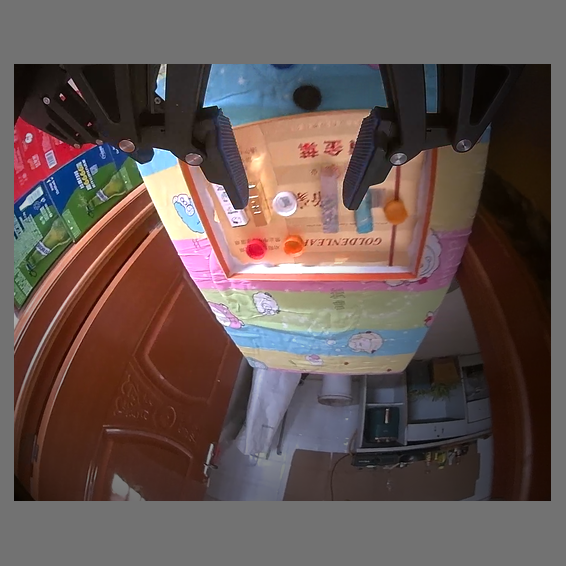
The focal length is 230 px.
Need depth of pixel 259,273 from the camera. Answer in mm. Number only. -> 371
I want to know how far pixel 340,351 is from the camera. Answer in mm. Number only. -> 557
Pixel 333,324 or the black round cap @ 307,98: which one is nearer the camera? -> black round cap @ 307,98
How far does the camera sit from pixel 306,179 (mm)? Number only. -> 259
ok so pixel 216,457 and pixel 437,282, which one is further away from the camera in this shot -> pixel 216,457
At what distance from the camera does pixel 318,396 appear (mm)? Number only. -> 1686
